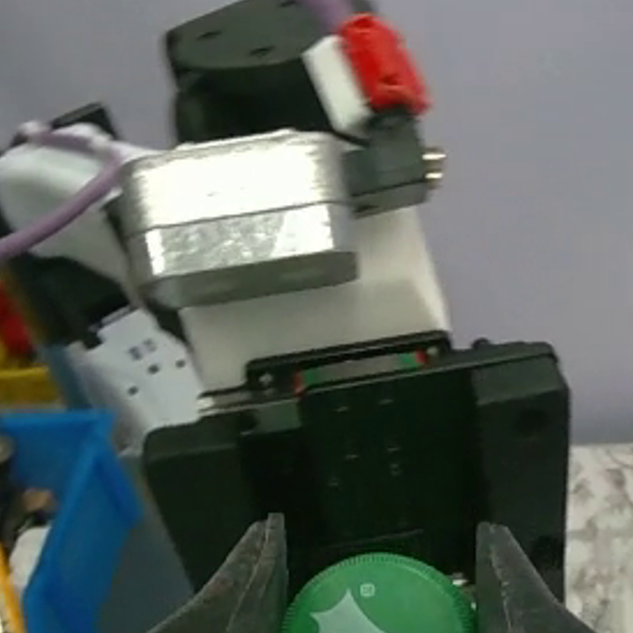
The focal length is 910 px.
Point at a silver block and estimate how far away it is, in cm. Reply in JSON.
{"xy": [248, 216], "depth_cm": 16.5}
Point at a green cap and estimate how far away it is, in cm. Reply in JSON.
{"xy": [382, 627], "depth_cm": 12.5}
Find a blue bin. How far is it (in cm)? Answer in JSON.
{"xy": [63, 447], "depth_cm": 80.6}
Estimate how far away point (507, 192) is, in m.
0.727
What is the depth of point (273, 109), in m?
0.234
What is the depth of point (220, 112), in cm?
23.6
